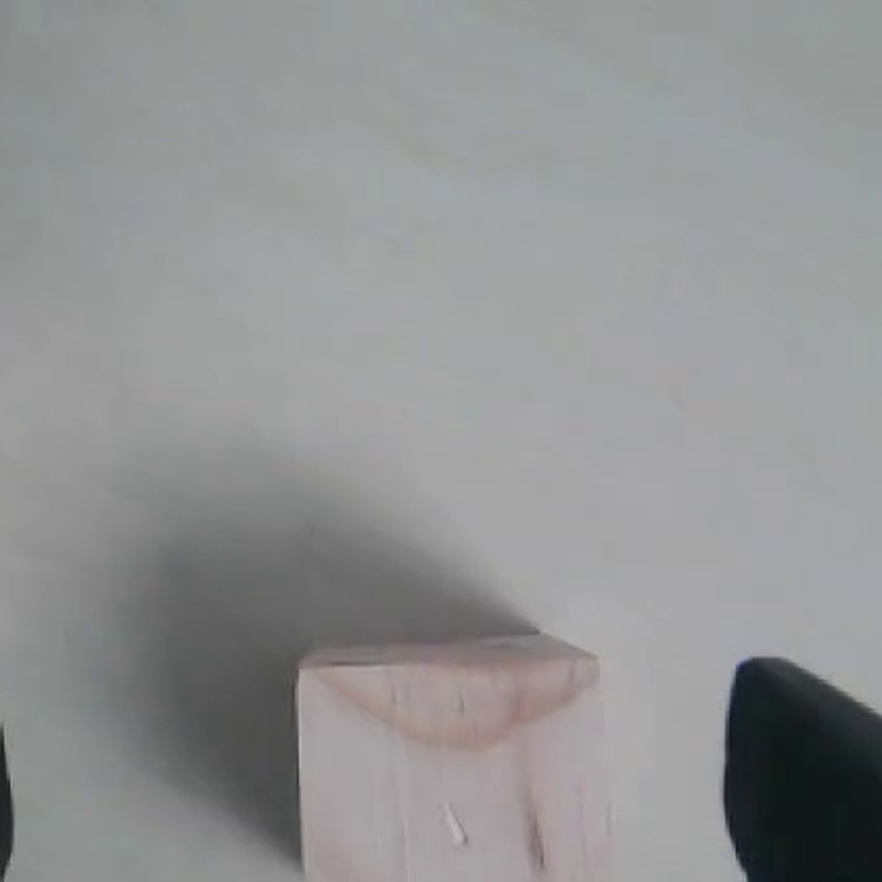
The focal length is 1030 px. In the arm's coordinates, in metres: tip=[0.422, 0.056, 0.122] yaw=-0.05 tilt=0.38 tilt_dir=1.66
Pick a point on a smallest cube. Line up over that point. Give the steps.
Smallest cube: pixel (456, 803)
Going straight down, the gripper lands at: (373, 600)
Offset right in the image ≈ 0.018 m
Offset up in the image ≈ -0.031 m
Image right, in the arm's axes = (cos(yaw), sin(yaw)) = (cos(-0.05), sin(-0.05)) = (0.999, -0.050)
Image up, in the arm's axes = (-sin(yaw), cos(yaw)) = (0.050, 0.999)
Move = offset right * image right + offset up * image up = 0.018 * (0.999, -0.050) + (-0.031) * (0.050, 0.999) = (0.016, -0.032) m
Goal = tip + move = (0.422, 0.056) + (0.016, -0.032) = (0.438, 0.024) m
Distance to move = sqrt(0.016^2 + (-0.032)^2) = 0.036 m
Lined up before moving (within 0.02 m)? 0.036 >= 0.02, so no
